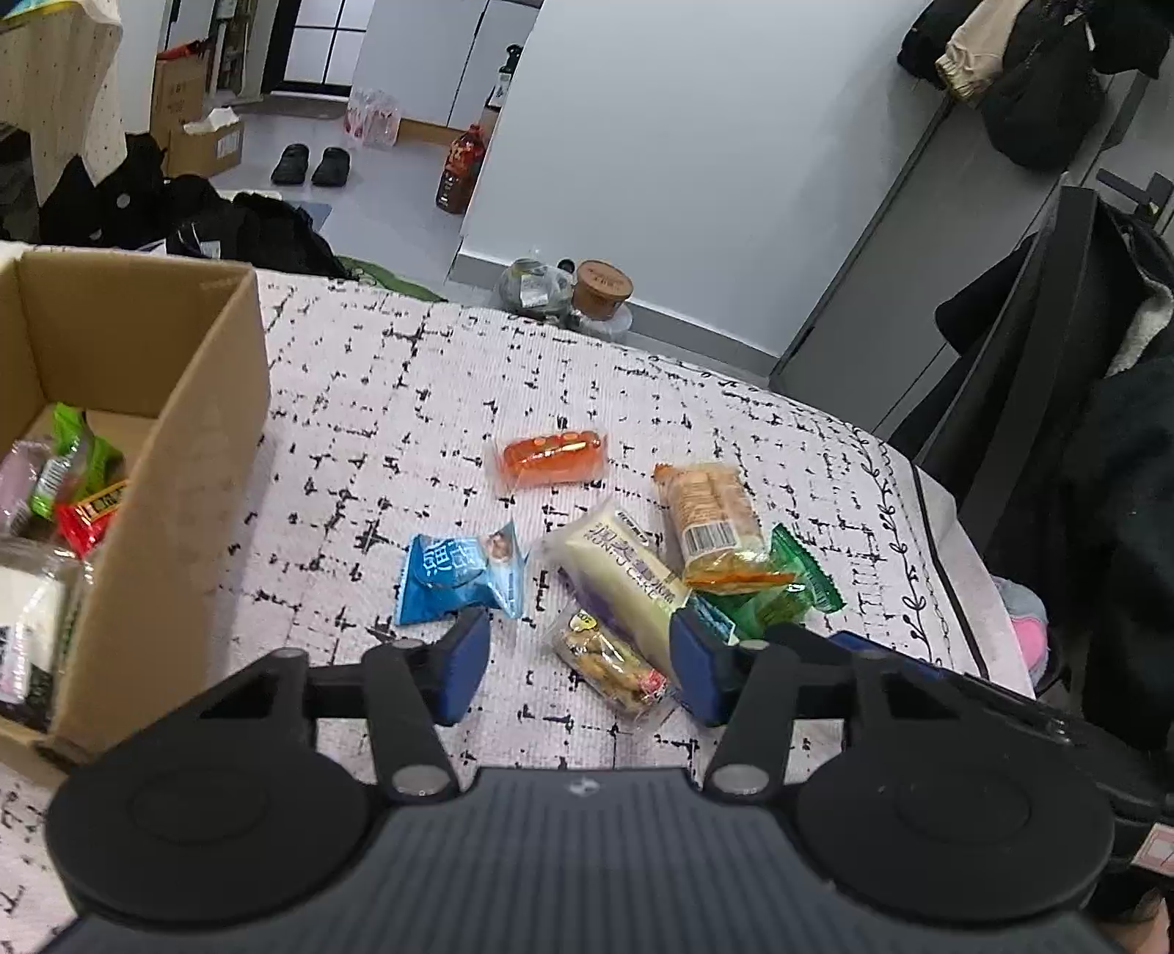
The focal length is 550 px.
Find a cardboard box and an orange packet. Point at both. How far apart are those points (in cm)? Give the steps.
Cardboard box: pixel (184, 470), depth ≈ 14.1 cm
Orange packet: pixel (551, 459), depth ≈ 27.3 cm
Offset in the image plane ≈ 11.3 cm
Depth offset = 27.3 − 14.1 = 13.2 cm
Distance = √(offset in the image plane² + depth offset²) = √(11.3² + 13.2²) = 17.4 cm
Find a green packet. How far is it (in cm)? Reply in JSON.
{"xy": [789, 595], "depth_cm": 24.3}
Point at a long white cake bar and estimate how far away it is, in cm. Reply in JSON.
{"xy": [621, 588], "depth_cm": 22.9}
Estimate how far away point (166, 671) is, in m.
0.12
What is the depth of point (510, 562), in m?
0.22
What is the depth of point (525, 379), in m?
0.33
